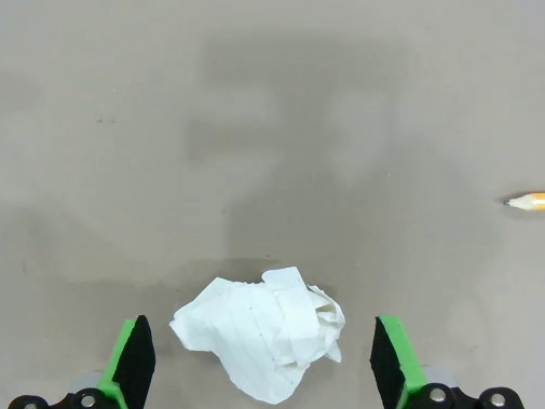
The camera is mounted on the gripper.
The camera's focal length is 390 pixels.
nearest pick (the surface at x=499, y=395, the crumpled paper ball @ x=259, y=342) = surface at x=499, y=395
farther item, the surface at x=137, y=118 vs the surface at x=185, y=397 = surface at x=185, y=397
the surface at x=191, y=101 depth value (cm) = 14.5
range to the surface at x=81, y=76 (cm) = 14.3
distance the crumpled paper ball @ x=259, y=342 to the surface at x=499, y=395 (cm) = 8.0
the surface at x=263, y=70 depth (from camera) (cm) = 14.3
